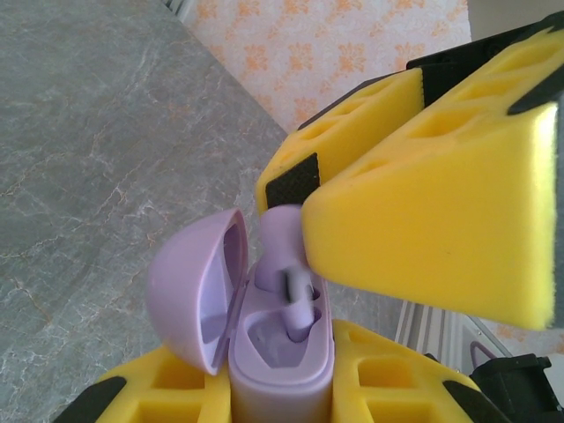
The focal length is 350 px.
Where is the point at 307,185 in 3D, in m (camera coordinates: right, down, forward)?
(0.007, -0.007, 0.085)

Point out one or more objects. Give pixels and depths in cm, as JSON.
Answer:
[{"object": "open lavender case", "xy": [280, 374], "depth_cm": 5.9}]

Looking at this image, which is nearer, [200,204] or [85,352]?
[85,352]

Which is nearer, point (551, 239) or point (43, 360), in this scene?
point (551, 239)

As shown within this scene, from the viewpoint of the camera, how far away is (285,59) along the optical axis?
64.3 centimetres

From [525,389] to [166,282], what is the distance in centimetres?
39.5

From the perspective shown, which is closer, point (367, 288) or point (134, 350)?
point (367, 288)

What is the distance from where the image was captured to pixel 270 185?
0.262ft

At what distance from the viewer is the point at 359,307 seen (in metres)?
0.467

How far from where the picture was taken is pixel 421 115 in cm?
6.6

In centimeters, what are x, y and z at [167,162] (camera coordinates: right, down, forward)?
(-12.9, -5.8, 40.5)

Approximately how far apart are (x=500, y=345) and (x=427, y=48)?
0.549m

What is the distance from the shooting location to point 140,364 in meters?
0.067

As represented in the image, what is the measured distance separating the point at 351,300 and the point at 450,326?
9.52 inches

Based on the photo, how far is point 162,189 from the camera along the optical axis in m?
0.376

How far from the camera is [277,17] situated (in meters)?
0.621

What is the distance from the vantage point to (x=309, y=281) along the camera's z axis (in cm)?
7.5

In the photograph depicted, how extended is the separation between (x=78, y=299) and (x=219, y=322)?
243mm
